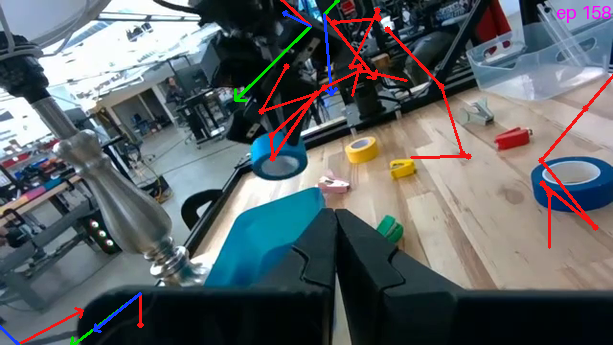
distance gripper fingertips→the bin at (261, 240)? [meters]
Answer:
Approximately 0.371 metres.
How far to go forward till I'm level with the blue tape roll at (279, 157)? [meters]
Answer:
Looks like 0.221 metres.
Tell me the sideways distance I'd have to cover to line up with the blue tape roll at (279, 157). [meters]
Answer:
Something like 0.043 metres to the left.
